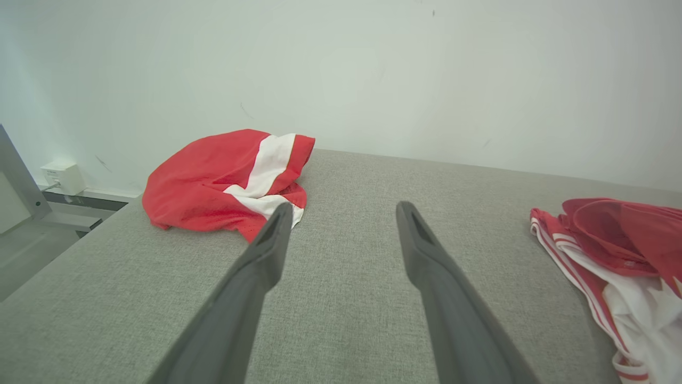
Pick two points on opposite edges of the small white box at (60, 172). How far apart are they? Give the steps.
Physical size ≈ 10.4 cm
Opposite edges: (56, 161), (70, 194)
Size in the image = sqrt((70 - 56)^2 + (194 - 161)^2) = 36 px
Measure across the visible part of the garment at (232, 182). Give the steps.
Physical size ≈ 19.5 cm
Opposite edges: (153, 172), (305, 192)
Size in the image = sqrt((305 - 153)^2 + (192 - 172)^2) = 153 px
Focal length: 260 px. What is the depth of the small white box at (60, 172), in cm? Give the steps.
Distance = focal length * physical size / size in the image = 260 * 10.4 / 36 = 75.1 cm
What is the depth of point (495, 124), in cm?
57.4
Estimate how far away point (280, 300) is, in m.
0.208
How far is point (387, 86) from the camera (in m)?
0.558
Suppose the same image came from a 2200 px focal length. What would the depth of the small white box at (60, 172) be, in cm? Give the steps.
Distance = focal length * physical size / size in the image = 2200 * 10.4 / 36 = 635.6 cm
